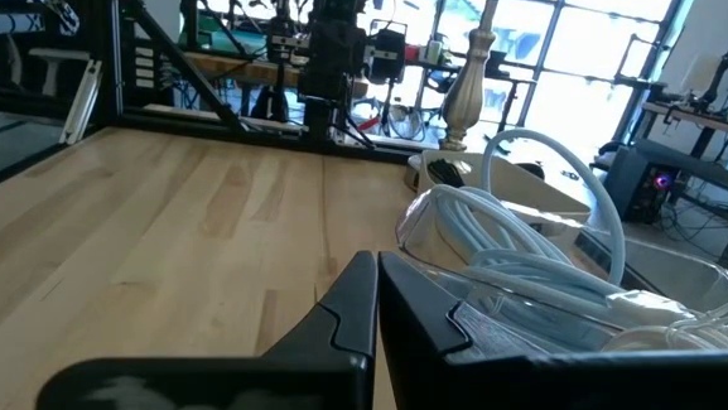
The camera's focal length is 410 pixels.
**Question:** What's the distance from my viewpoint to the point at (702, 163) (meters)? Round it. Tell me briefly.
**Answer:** 3.1m, roughly.

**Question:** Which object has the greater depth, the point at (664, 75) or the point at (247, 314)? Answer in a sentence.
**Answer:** That would be the point at (664, 75).

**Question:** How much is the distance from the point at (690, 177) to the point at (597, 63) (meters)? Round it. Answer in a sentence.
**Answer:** I'd say 1.5m.

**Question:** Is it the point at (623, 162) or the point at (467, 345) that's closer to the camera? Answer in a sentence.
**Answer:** The point at (467, 345) is closest.

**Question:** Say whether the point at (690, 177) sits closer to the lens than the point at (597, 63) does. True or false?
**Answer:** true

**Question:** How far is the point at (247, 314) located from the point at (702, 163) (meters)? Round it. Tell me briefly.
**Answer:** Around 3.7m, point to point.

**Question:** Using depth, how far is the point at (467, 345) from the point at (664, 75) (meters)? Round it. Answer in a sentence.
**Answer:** It comes to 4.6m.

